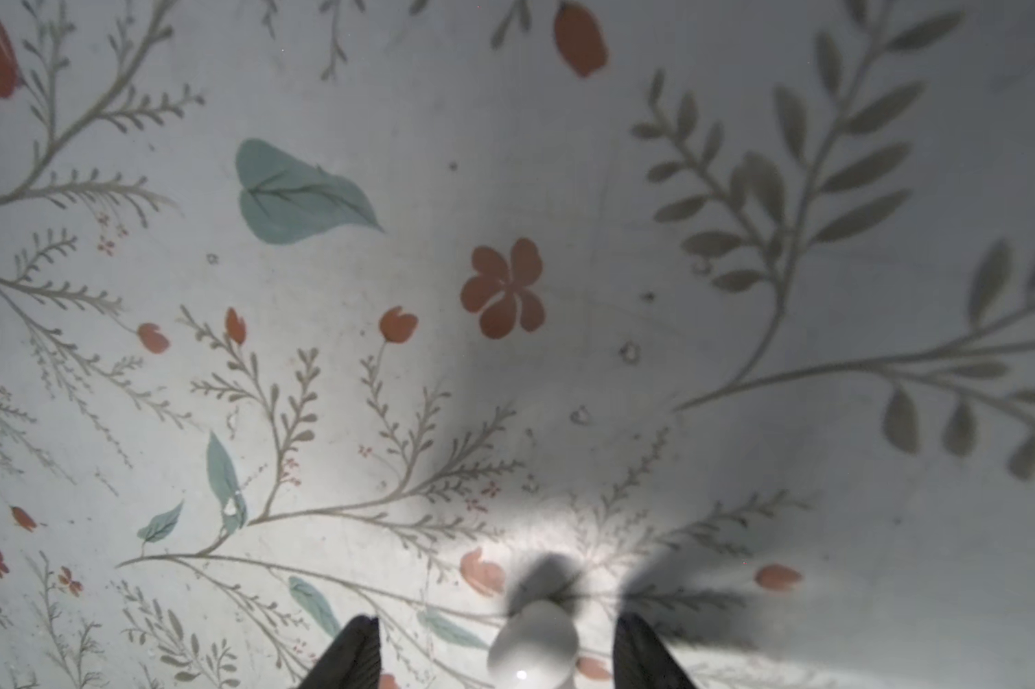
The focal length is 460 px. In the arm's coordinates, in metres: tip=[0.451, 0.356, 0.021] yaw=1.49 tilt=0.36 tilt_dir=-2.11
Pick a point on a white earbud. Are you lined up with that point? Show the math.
White earbud: pixel (533, 650)
Spot straight below the gripper: (504, 644)
Gap right in the picture ≈ 0.007 m
Gap up in the picture ≈ 0.003 m
Picture right, in the arm's axes = (cos(yaw), sin(yaw)) = (cos(1.49), sin(1.49)) = (0.081, 0.997)
Picture up, in the arm's axes = (-sin(yaw), cos(yaw)) = (-0.997, 0.081)
Move = gap right × picture right + gap up × picture up = 0.007 × (0.081, 0.997) + 0.003 × (-0.997, 0.081) = (-0.002, 0.007) m
Goal = tip + move = (0.451, 0.356) + (-0.002, 0.007) = (0.449, 0.363) m
Length of the move = √((-0.002)² + 0.007²) = 0.007 m
Lined up (within 0.02 m)? 0.007 < 0.02, so yes
